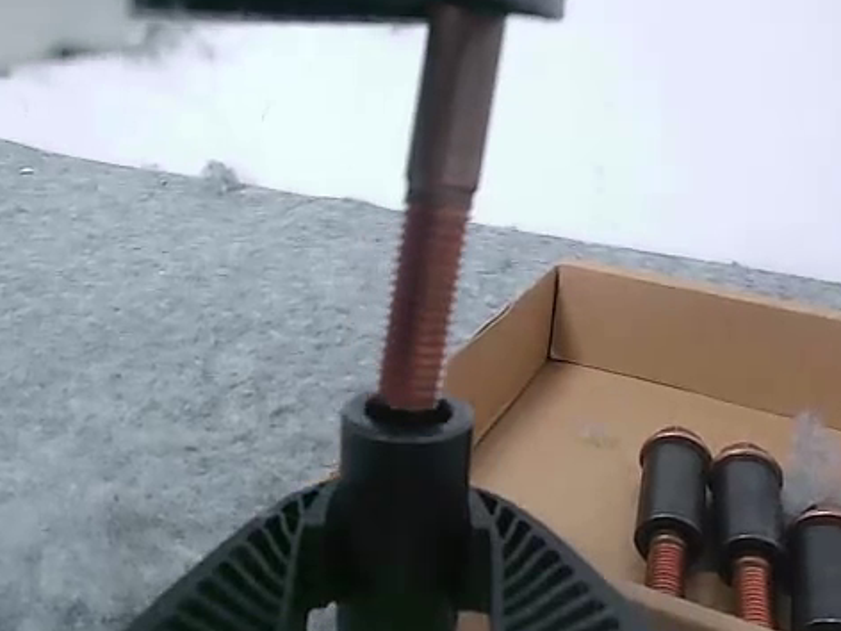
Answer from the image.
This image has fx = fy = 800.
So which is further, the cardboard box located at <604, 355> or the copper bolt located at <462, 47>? the cardboard box
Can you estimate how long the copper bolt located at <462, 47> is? around 4.9 centimeters
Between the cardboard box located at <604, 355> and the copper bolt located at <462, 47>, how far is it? around 21.7 centimeters
